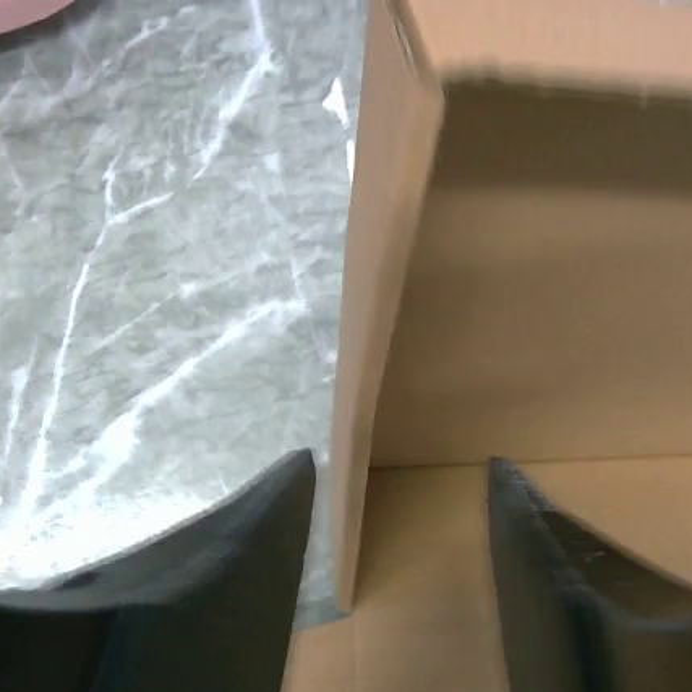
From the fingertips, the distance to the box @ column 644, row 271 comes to 3.9 inches.
